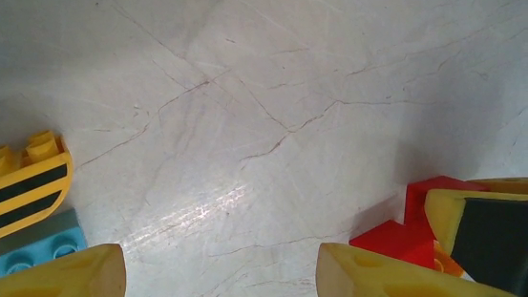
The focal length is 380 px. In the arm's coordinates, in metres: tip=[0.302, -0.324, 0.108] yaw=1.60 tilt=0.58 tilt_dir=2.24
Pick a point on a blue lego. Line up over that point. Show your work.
Blue lego: pixel (57, 236)
Where the gripper would land: (129, 180)
Offset right in the image ~ -0.032 m
Offset up in the image ~ -0.013 m
Image right, in the arm's axes = (cos(yaw), sin(yaw)) = (cos(1.60), sin(1.60)) = (-0.029, 1.000)
Image up, in the arm's axes = (-sin(yaw), cos(yaw)) = (-1.000, -0.029)
Move = offset right * image right + offset up * image up = -0.032 * (-0.029, 1.000) + (-0.013) * (-1.000, -0.029) = (0.014, -0.032) m
New position = tip + move = (0.302, -0.324) + (0.014, -0.032) = (0.316, -0.356) m
Distance to move = sqrt(0.014**2 + (-0.032)**2) = 0.035 m
Lined up to begin with (within 0.02 m)? 0.035 >= 0.02, so no
